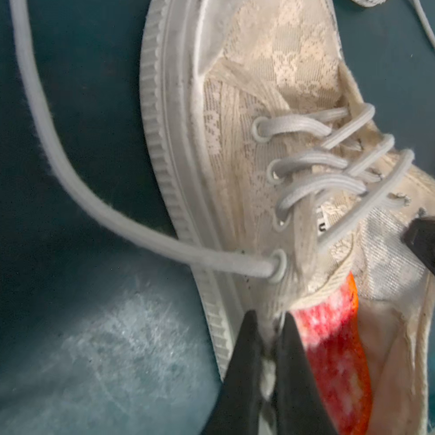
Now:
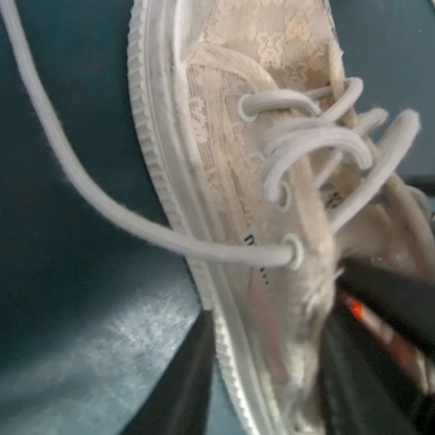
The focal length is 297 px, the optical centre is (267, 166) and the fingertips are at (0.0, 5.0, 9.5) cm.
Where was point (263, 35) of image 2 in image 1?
[279, 53]
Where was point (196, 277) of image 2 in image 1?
[199, 282]
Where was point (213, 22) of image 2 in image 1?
[233, 39]
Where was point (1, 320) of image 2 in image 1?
[5, 322]
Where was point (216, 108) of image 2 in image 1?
[230, 124]
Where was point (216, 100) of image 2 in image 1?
[231, 116]
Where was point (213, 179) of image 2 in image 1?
[222, 191]
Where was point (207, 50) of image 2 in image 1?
[226, 66]
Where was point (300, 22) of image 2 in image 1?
[314, 42]
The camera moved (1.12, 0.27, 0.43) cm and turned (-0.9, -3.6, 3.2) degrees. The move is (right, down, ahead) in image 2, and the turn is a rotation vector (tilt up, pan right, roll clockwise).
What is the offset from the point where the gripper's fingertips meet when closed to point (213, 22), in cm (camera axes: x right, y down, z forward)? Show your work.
Same point in image 1: (233, 39)
Lens distortion: small
Corrected for the turn = (233, 39) rotated by (0.9, 3.6, -3.2) degrees = (244, 36)
Disparity in x = 244 - 213 = 31 px
Pixels from centre = 244 - 267 = -23 px
Depth = (focal length * move right - pixels from centre * move ahead) / disparity = (297 * 1.12 - (-23) * 0.43) / 31 = (332.64 - (-9.89)) / 31 = 342.53 / 31 = 11.0 cm
Right of the camera ~ -2.0 cm
Down from the camera ~ -5.0 cm
From the fingertips = (right, down, depth) - fingertips = (-2.0, -5.0, 11.0) - (0.0, 5.0, 9.5) = (-2.0, -10.0, 1.5) cm
Is that point where the fingertips would close? no
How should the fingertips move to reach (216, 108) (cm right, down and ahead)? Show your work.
Same point in image 1: (230, 124)
Lens distortion: small
Corrected for the turn = (230, 124) rotated by (0.9, 3.6, -3.2) degrees = (246, 121)
Disparity in x = 246 - 216 = 30 px
Pixels from centre = 246 - 267 = -21 px
Depth = (focal length * move right - pixels from centre * move ahead) / disparity = (297 * 1.12 - (-21) * 0.43) / 30 = (332.64 - (-9.03)) / 30 = 341.67 / 30 = 11.4 cm
Right of the camera = (x - centre x) * depth / focal length = (216 - 267) * 11.4 / 297 = -2.0 cm
Down from the camera = (y - centre y) * depth / focal length = (108 - 166) * 11.4 / 297 = -2.2 cm
From the fingertips = (right, down, depth) - fingertips = (-2.0, -2.2, 11.4) - (0.0, 5.0, 9.5) = (-2.0, -7.2, 1.9) cm
Is that point where the fingertips would close? no
